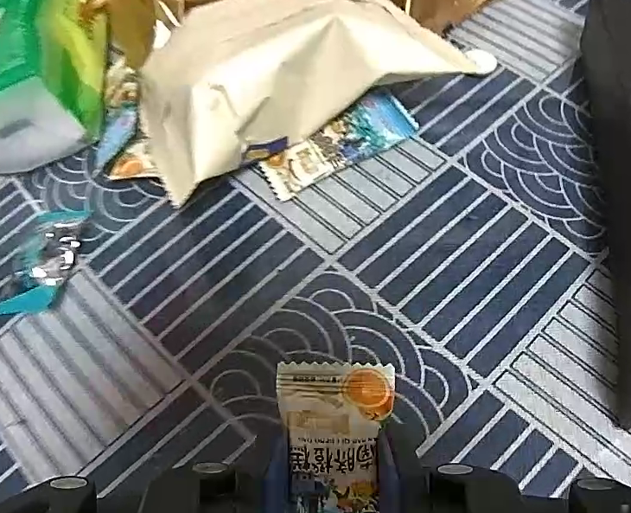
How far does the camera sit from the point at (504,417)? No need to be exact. Around 8 in
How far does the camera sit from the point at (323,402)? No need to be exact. Around 5 in
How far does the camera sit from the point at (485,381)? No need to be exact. Around 8 in
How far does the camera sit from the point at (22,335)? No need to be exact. Around 10 in
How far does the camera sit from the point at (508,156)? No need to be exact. Around 11 in
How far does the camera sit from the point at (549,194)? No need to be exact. Around 10 in
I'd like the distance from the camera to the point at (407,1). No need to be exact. Around 11 in
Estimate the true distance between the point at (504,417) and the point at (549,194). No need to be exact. Around 4 in
